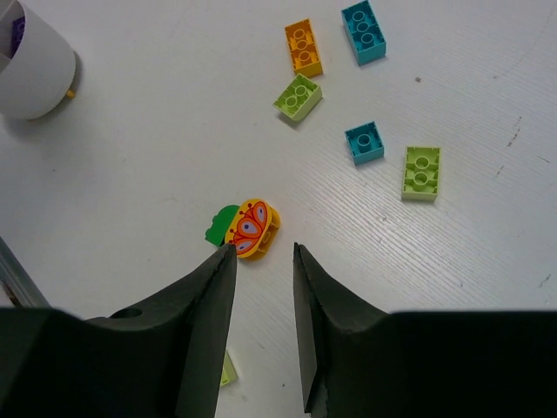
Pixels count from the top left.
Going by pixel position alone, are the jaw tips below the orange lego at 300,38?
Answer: Yes.
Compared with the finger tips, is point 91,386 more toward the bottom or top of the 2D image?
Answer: Point 91,386 is nearer the bottom of the 2D image than the finger tips.
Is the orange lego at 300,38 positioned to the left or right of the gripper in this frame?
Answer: Right for the orange lego at 300,38.
